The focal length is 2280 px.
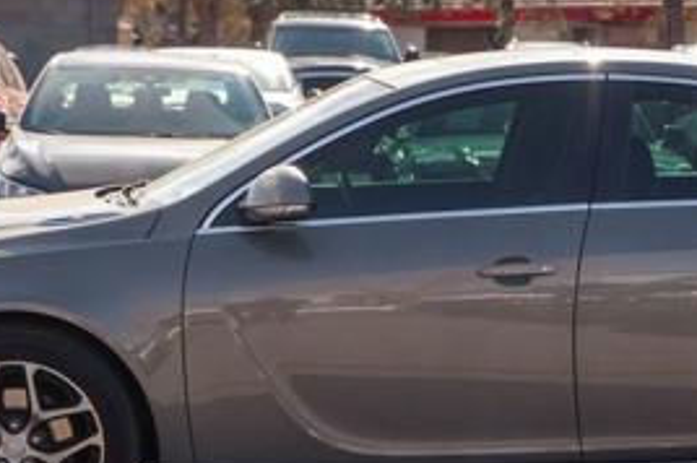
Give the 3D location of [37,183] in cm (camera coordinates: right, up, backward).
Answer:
(-169, 26, -1250)

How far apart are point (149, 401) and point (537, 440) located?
1.15 m

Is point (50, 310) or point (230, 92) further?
point (230, 92)

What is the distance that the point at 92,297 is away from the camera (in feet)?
21.9

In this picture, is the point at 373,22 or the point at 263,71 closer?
the point at 263,71

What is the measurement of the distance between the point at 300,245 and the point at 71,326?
71cm

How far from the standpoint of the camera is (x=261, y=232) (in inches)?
267

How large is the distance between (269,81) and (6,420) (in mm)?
9881

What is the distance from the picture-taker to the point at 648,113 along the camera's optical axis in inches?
274

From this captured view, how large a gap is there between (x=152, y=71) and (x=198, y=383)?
25.5 feet

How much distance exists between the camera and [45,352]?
6651 mm

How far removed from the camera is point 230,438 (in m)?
6.73

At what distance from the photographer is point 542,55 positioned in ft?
23.3

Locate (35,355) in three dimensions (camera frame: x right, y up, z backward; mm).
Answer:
(-905, -358, -6641)

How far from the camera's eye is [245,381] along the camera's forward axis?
22.0 ft

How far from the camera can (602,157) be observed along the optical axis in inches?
271

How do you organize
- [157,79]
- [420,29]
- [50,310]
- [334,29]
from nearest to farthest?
[50,310], [157,79], [334,29], [420,29]

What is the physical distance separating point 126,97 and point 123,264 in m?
7.27

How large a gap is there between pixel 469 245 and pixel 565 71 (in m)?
0.66

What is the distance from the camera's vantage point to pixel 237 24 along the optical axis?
215ft

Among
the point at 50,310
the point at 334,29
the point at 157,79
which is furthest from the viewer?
the point at 334,29

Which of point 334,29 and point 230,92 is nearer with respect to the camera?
point 230,92

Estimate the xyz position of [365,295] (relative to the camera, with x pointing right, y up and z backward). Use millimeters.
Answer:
(50, -187, -6702)
